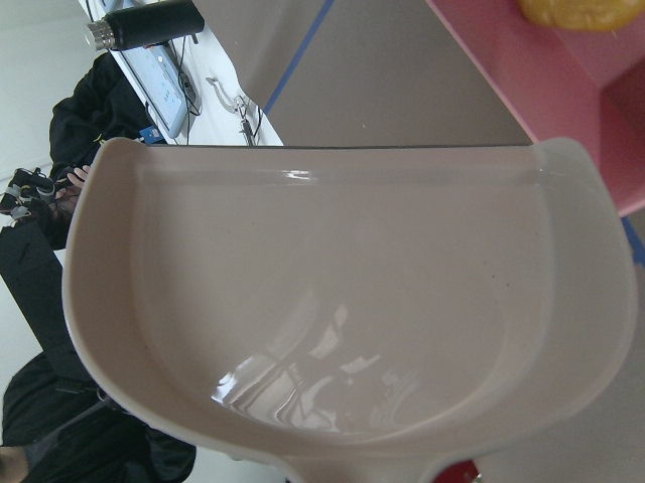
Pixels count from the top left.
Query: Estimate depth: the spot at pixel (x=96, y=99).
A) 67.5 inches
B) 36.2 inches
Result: A
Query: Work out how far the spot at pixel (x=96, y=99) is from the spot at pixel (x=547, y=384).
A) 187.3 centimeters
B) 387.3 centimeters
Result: A
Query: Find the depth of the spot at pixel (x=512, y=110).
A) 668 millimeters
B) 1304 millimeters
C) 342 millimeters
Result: C
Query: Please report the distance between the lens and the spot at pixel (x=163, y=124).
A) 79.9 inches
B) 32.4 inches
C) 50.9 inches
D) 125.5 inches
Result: C
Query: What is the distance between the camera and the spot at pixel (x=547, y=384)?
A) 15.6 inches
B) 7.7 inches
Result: B
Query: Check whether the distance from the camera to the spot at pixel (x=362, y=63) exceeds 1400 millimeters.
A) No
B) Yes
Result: A
